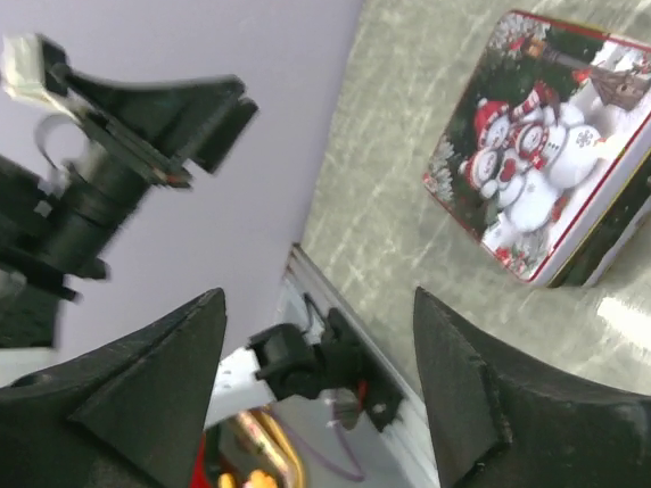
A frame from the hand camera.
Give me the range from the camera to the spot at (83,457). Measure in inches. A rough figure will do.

3in.

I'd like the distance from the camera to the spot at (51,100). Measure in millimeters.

I'd estimate 340mm.

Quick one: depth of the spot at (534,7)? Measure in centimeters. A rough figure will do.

41cm.

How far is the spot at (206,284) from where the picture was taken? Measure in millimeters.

Maybe 811mm.

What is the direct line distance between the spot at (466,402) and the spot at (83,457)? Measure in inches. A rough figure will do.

Around 3in.

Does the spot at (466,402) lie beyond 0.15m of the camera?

no

